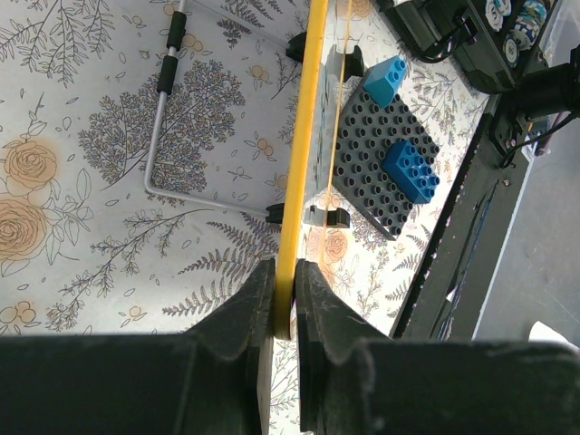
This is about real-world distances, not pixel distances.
How far is the spot at pixel (351, 21) located from the spot at pixel (575, 207)?
552 mm
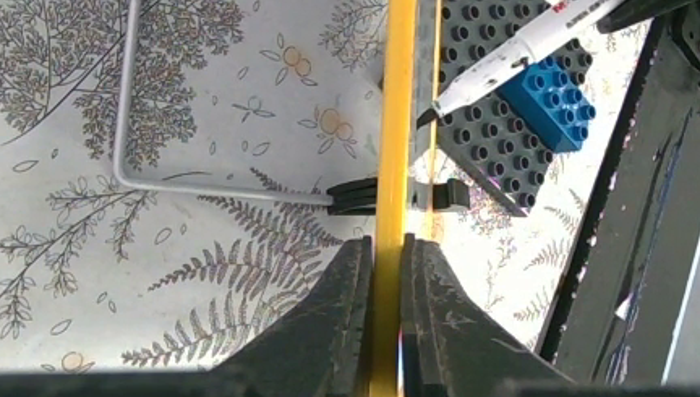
How far is the spot at pixel (17, 337) located from the spot at pixel (12, 15)?
120 mm
